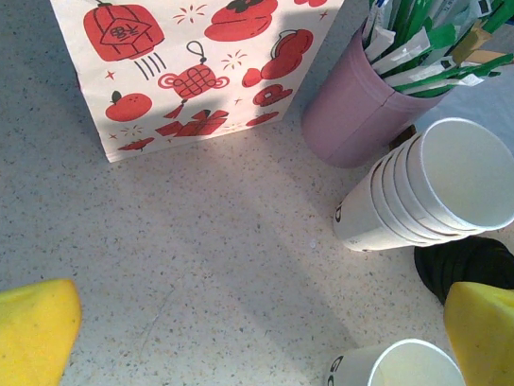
**Question:** Going by the picture, should the cup be shifted left or right to make it less off-centre?
**Answer:** left

**Question:** Which border of the frame, left or right, lies furthest from the cup?
**Answer:** left

